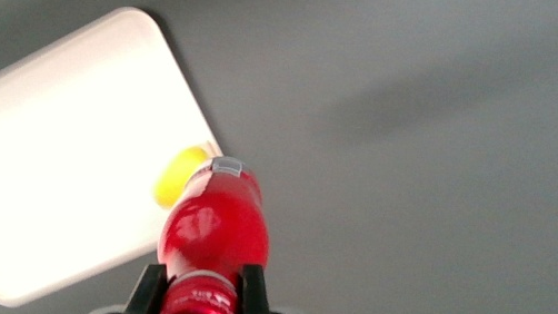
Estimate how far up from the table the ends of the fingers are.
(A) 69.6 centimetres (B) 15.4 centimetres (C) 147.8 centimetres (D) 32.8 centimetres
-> (D) 32.8 centimetres
